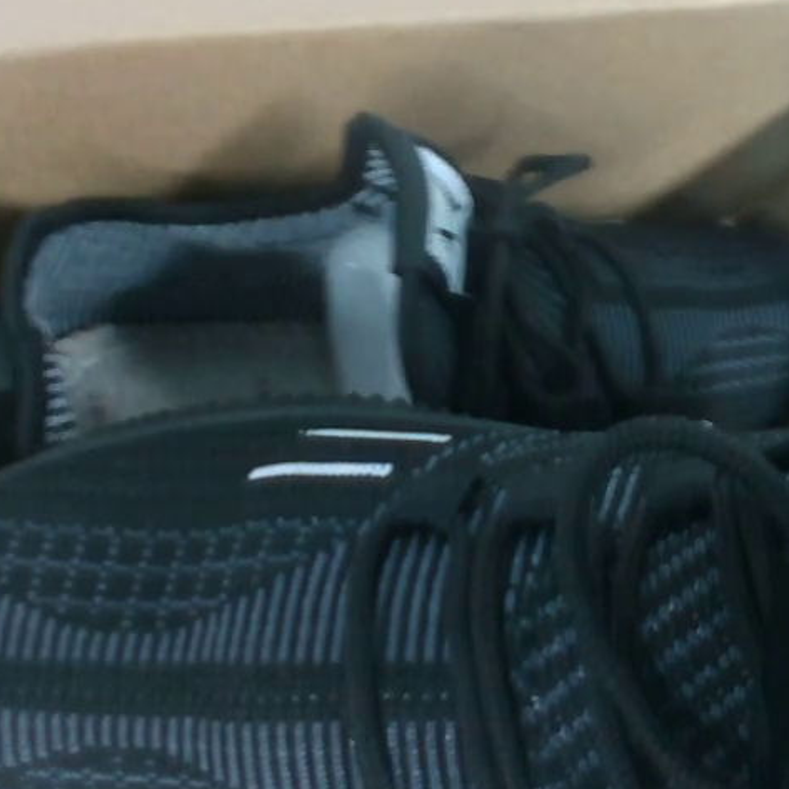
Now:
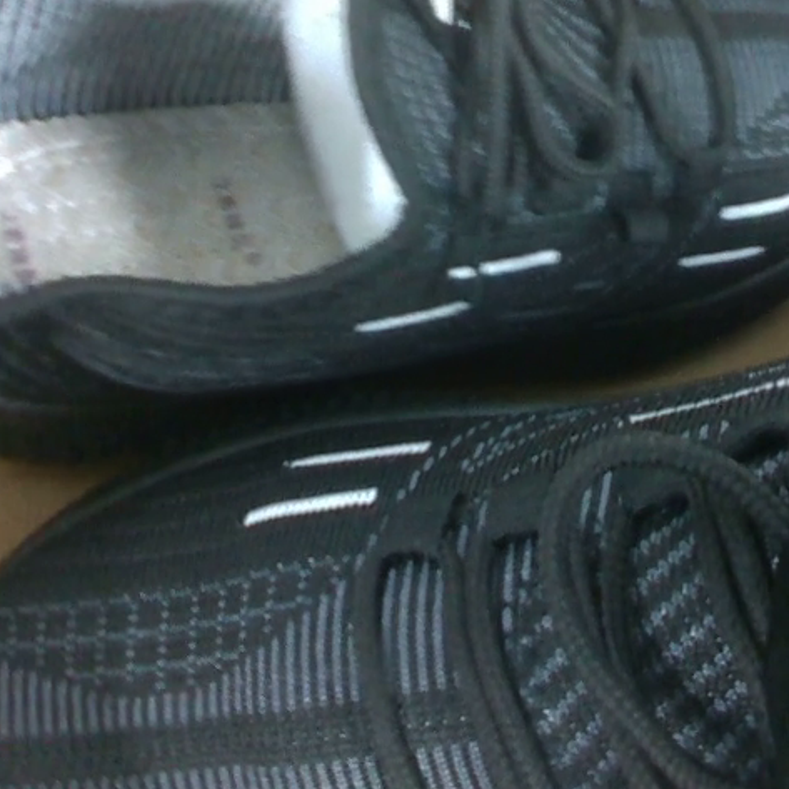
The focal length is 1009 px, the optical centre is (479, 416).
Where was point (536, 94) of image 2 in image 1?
[516, 345]
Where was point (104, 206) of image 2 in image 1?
[167, 394]
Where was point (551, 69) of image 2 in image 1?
[528, 328]
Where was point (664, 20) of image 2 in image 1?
[614, 292]
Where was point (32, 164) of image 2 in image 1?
[116, 357]
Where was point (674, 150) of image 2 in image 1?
[619, 389]
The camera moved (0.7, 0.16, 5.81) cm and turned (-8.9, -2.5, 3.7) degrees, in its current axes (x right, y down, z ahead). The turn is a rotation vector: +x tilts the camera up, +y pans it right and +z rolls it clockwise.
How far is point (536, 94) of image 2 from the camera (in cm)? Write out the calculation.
In image 1: (516, 345)
Lens distortion: small
Without the rotation = (516, 345) rotated by (8.9, 2.5, -3.7) degrees = (552, 180)
Shift in y = 180 - 94 = 86 px
Pixels from centre = 180 - 416 = -236 px
Depth = (focal length * move down - pixels from centre * move ahead) / shift = (1009 * 0.16 - (-236) * 5.81) / 86 = (161.44 - (-1371.16)) / 86 = 1532.6 / 86 = 17.8 cm
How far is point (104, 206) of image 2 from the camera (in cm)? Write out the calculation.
In image 1: (167, 394)
Lens distortion: small
Without the rotation = (167, 394) rotated by (8.9, 2.5, -3.7) degrees = (205, 256)
Shift in x = 205 - 104 = 101 px
Pixels from centre = 205 - 479 = -274 px
Depth = (focal length * move right - pixels from centre * move ahead) / shift = (1009 * 0.7 - (-274) * 5.81) / 101 = (706.3 - (-1591.94)) / 101 = 2298.24 / 101 = 22.8 cm
